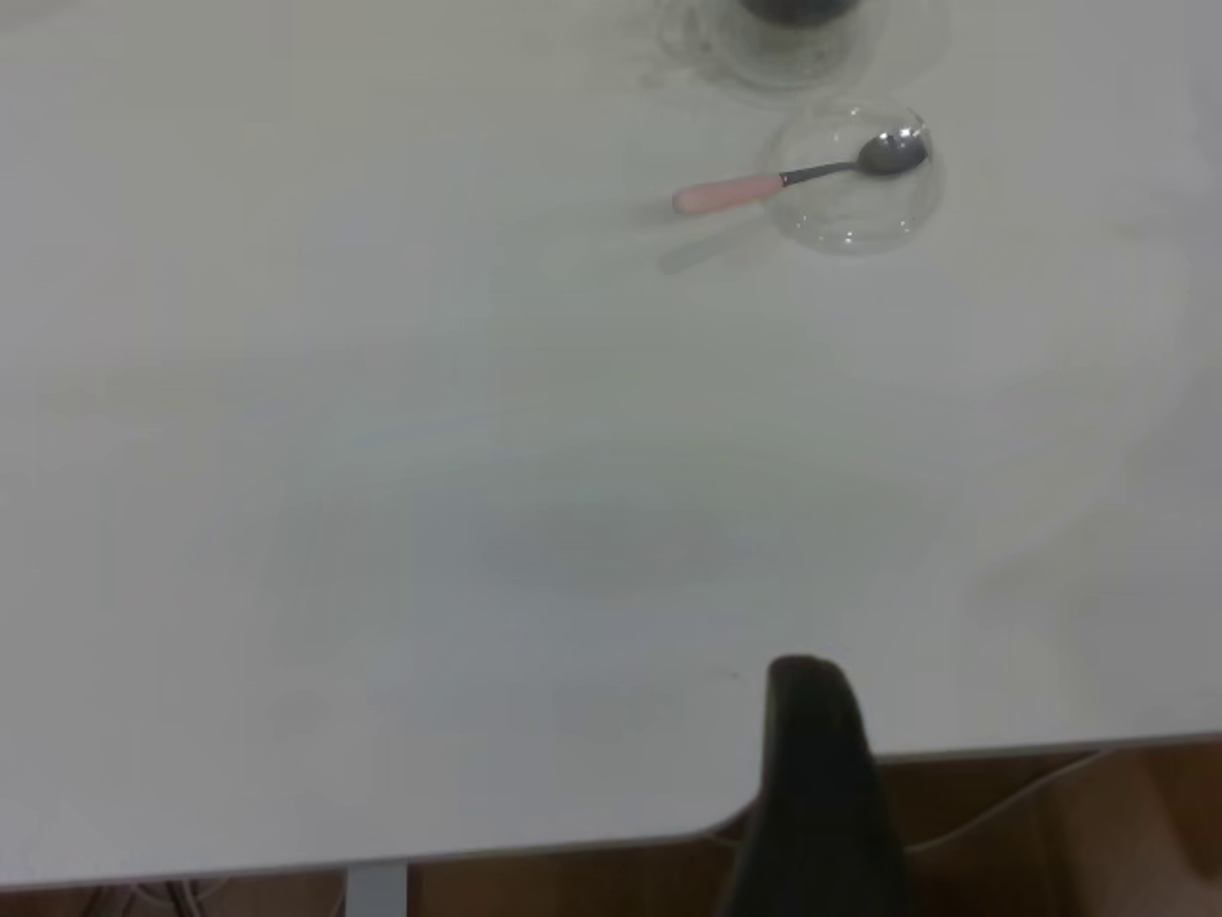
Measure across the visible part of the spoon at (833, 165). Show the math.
Actual size ≈ 12.9 cm
Opposite edges: (672, 202), (927, 145)
Apparent size = √((927 - 672)² + (202 - 145)²) = 261 px
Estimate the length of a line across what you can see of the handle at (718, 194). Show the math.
Actual size ≈ 5.5 cm
Opposite edges: (672, 204), (783, 182)
Apparent size = √((783 - 672)² + (204 - 182)²) = 113 px
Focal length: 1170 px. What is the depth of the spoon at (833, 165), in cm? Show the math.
Distance from the camera = focal length · actual size / apparent size = 1170 · 12.9 / 261 = 57.8 cm
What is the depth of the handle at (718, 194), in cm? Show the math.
Distance from the camera = focal length · actual size / apparent size = 1170 · 5.5 / 113 = 56.9 cm
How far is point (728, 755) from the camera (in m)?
0.453
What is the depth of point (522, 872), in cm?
128.0
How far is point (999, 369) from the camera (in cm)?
52.7
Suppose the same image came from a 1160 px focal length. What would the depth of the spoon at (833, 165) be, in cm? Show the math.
Distance from the camera = focal length · actual size / apparent size = 1160 · 12.9 / 261 = 57.3 cm
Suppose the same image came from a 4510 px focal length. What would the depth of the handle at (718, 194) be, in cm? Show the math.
Distance from the camera = focal length · actual size / apparent size = 4510 · 5.5 / 113 = 219.5 cm
